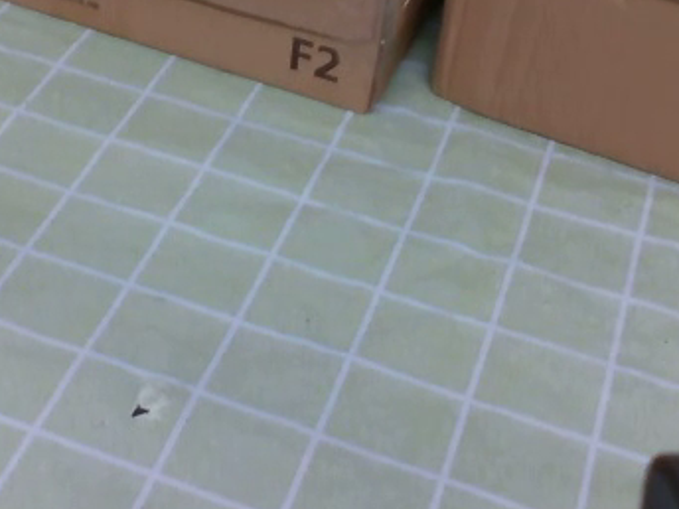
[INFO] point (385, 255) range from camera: 0.51 m.
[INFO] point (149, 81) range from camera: 0.58 m.
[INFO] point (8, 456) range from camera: 0.42 m.
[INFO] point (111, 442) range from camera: 0.43 m.
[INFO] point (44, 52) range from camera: 0.59 m.
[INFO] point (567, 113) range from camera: 0.57 m.
